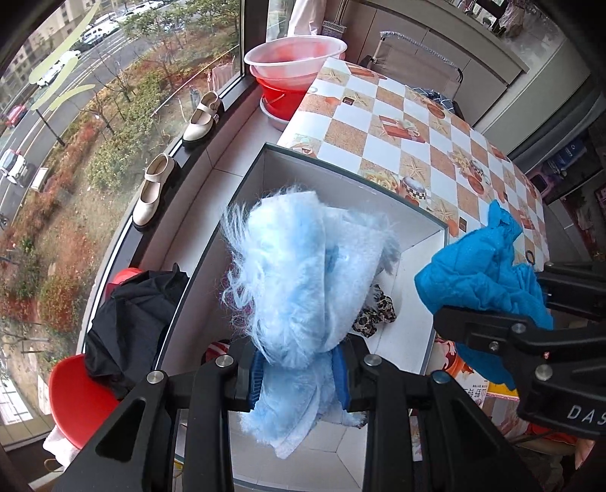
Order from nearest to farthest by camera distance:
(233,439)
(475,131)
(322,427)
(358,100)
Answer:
(233,439)
(322,427)
(358,100)
(475,131)

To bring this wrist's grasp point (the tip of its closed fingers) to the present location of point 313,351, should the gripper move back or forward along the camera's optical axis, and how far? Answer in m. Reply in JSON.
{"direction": "back", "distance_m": 0.046}

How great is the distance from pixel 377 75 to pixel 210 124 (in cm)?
58.3

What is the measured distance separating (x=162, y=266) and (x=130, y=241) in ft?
0.63

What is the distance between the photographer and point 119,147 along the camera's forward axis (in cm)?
121.1

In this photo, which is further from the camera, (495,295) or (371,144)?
(371,144)

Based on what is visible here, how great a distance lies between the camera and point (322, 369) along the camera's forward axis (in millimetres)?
91

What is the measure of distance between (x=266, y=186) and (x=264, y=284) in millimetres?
203

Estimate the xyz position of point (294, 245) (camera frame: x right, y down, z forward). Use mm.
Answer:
(-1, -4, 78)

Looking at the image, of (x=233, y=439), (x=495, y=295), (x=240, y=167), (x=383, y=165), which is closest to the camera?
(x=495, y=295)

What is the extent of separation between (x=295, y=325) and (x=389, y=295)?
22.8cm

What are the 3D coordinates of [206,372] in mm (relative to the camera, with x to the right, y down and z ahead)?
(-31, 39, 69)

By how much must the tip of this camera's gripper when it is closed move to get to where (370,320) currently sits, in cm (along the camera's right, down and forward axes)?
(7.9, 3.2, 10.4)

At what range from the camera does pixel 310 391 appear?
3.50 inches

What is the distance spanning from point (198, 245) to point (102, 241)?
0.88 m

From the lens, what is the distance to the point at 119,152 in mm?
1204

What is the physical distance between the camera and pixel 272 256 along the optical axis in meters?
0.08

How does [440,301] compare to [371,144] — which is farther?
[371,144]

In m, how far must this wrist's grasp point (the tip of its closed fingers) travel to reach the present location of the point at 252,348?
0.05

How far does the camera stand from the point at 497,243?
0.07m

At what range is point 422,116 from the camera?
388 millimetres

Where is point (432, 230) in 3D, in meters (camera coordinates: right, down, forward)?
(0.146, -0.030, 0.219)

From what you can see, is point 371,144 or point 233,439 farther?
point 371,144

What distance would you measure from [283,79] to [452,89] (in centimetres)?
75.0

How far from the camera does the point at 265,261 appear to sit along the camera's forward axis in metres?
0.08

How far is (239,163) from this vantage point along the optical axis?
92.0cm

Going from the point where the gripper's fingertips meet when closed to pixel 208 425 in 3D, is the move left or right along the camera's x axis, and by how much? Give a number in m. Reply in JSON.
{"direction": "left", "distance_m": 0.023}
